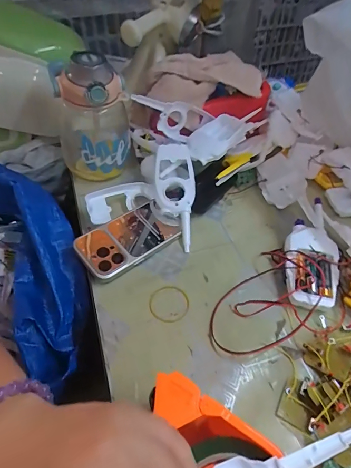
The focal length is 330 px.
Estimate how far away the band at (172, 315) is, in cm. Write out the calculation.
Edge pixels: (148, 304), (189, 304)
Physical size: about 5.0 cm
Apparent size = 189 - 148 = 41 px
Depth = focal length * physical size / apparent size = 330 * 5.0 / 41 = 40.2 cm
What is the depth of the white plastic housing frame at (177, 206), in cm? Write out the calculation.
Edge pixels: (185, 144), (185, 252)
Physical size: about 15.7 cm
Apparent size = 252 - 144 = 108 px
Depth = focal length * physical size / apparent size = 330 * 15.7 / 108 = 48.0 cm
